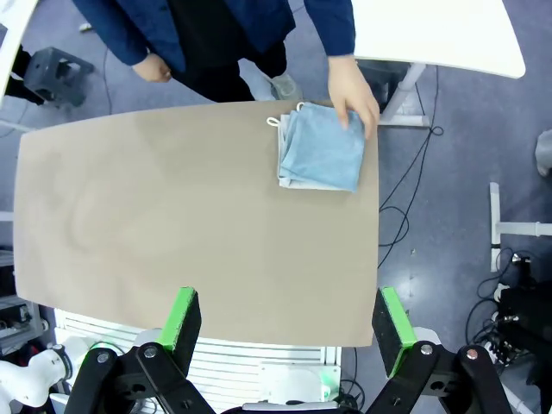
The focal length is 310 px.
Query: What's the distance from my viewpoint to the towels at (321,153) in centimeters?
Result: 69.9 centimeters
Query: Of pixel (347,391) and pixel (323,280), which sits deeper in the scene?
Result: Pixel (347,391)
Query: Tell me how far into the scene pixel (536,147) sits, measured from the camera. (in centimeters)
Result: 146.8 centimeters
